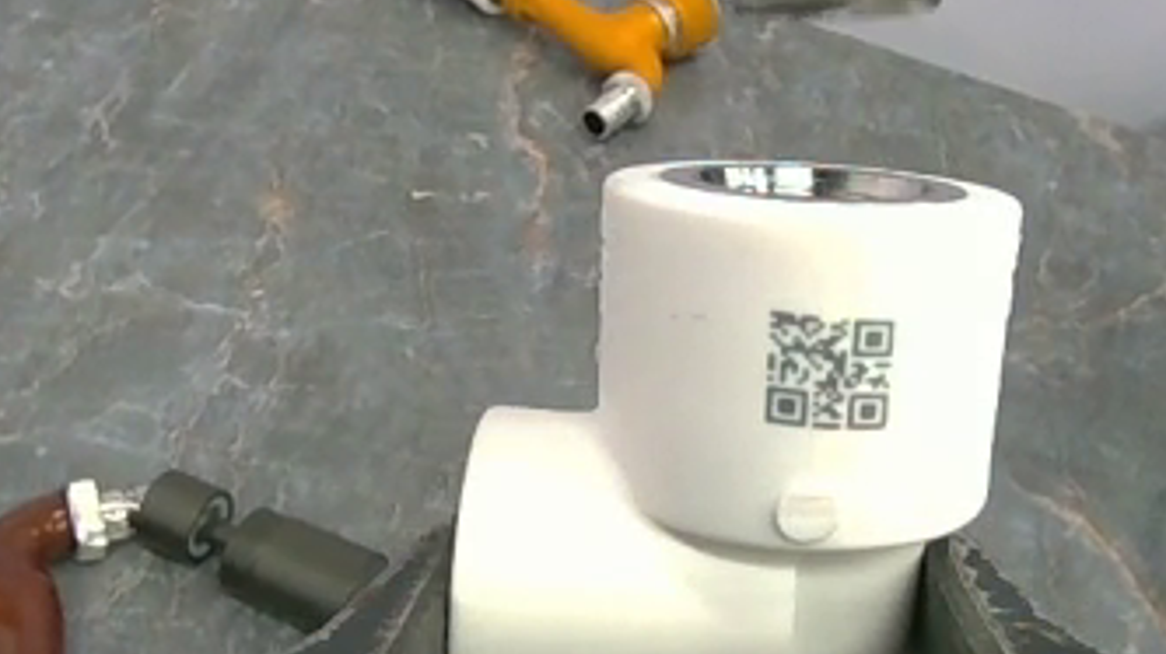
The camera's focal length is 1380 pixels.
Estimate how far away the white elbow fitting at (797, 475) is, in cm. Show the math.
Real size ~ 4.8 cm
Edges: (479, 437), (987, 498)
Size in the image = sqrt((987 - 479)**2 + (498 - 437)**2) = 512 px
Distance from the camera = focal length * real size / size in the image = 1380 * 4.8 / 512 = 12.9 cm
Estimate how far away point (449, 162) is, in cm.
57.0
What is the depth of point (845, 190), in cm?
12.6
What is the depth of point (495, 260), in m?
0.53
